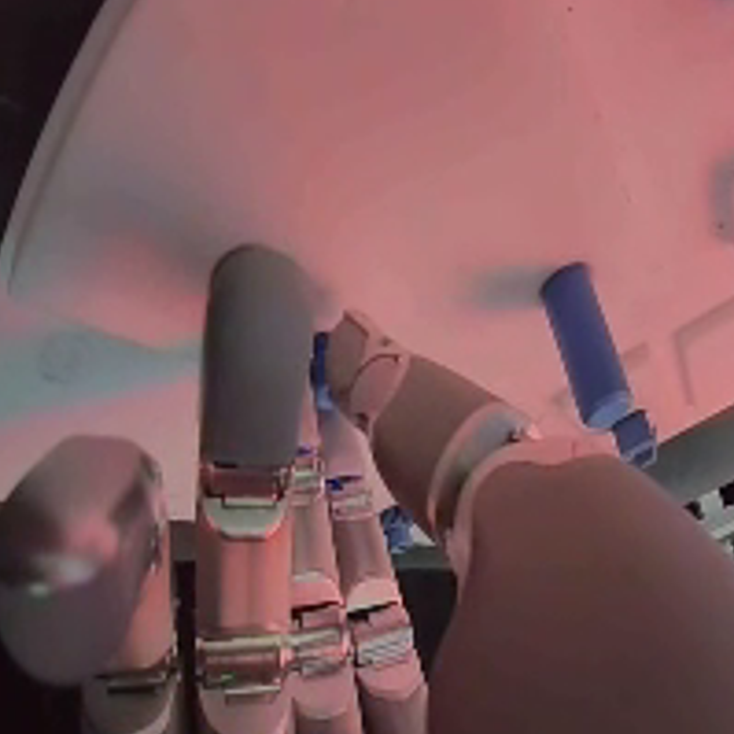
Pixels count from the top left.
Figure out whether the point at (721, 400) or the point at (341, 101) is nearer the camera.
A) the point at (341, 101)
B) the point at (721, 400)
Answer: A
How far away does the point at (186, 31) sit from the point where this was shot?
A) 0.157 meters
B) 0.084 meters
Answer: B
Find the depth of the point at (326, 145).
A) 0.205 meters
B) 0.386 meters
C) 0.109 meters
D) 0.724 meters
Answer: C
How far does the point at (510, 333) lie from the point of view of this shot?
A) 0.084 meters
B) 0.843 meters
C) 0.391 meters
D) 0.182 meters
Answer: D
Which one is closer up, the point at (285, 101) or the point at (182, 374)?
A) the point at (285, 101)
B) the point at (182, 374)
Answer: A
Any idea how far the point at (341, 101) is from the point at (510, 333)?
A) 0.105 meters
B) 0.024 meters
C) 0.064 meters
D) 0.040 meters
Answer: A
